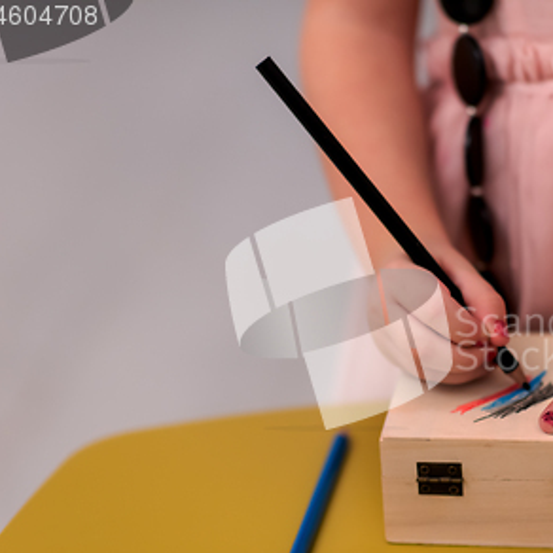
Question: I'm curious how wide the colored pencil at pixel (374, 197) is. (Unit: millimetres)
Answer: approximately 6 millimetres

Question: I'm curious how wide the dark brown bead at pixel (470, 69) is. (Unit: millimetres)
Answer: approximately 16 millimetres

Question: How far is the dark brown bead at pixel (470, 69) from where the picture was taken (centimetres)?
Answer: approximately 63.0 centimetres

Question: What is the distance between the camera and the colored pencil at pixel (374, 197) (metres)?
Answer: approximately 0.480 metres

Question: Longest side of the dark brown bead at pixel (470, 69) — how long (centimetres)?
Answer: approximately 3.4 centimetres

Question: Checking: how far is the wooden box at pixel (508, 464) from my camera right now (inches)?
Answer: approximately 19.5 inches

